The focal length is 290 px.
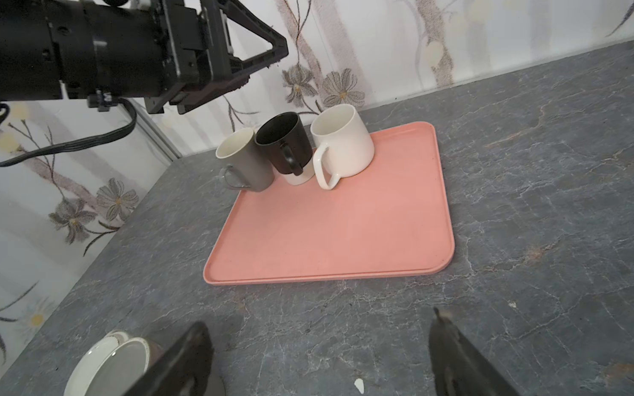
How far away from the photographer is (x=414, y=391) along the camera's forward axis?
0.901 feet

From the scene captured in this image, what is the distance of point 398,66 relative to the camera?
581 mm

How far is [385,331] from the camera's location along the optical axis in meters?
0.32

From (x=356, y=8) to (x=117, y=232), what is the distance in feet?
2.46

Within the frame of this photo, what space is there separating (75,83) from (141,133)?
794mm

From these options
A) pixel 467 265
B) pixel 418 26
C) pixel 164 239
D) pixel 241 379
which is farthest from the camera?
pixel 164 239

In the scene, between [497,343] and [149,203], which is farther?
[149,203]

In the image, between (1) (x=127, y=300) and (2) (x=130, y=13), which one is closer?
(2) (x=130, y=13)

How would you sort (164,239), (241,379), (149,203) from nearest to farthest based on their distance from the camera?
(241,379) < (164,239) < (149,203)

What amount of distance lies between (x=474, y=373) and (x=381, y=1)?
0.58m

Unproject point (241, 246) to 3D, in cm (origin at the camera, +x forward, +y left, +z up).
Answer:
(49.4, 12.6, -7.5)

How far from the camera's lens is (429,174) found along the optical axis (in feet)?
1.37

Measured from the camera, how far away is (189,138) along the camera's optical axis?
0.88m

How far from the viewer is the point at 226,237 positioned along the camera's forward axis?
52.6 centimetres

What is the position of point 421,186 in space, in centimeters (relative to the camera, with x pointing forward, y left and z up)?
(41.1, -14.9, 1.8)

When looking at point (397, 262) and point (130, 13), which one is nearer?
point (130, 13)

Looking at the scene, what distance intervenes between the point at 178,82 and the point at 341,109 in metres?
0.33

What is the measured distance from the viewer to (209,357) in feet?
0.32

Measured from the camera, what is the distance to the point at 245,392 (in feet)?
1.12

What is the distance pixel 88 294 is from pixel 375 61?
2.454ft

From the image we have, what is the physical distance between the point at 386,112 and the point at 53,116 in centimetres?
77.8

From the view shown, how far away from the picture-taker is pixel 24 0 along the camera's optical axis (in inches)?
6.03

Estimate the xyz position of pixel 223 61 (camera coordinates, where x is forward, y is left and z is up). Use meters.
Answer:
(0.189, 0.063, 0.087)
